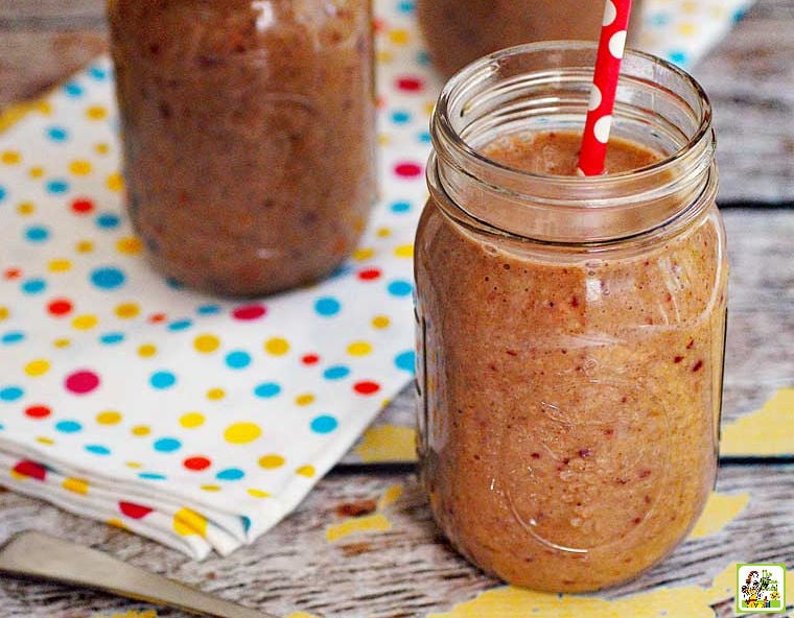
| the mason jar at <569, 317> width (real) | 7.9 cm |
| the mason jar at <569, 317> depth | 44.6 cm |
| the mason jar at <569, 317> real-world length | 14.0 cm |
